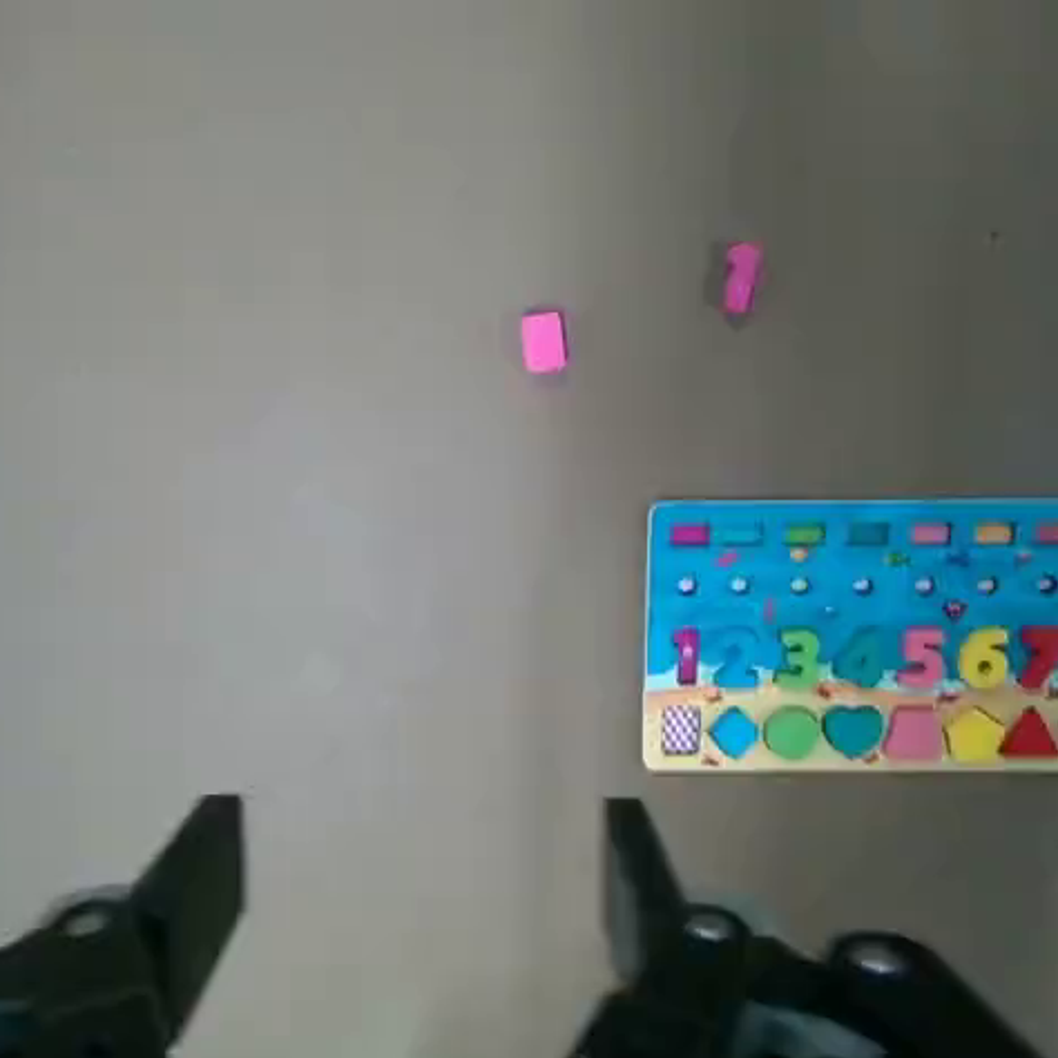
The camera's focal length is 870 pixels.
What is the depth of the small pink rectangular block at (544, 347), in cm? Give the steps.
Actual size: about 3.4 cm
Edges: (544, 311), (544, 371)
Apparent size = 371 - 311 = 60 px
Depth = focal length * actual size / apparent size = 870 * 3.4 / 60 = 49.3 cm
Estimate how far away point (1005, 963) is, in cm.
58.9
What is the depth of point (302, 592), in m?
0.55
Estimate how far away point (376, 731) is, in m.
0.57
